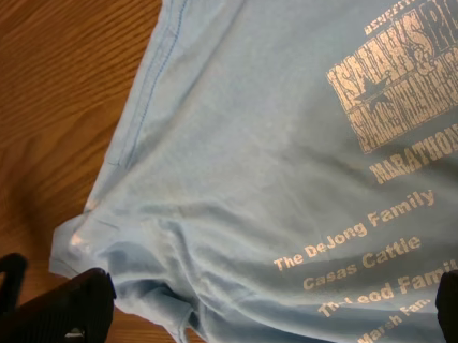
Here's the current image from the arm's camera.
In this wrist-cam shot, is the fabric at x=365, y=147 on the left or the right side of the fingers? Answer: right
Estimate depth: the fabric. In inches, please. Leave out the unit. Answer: 7.6
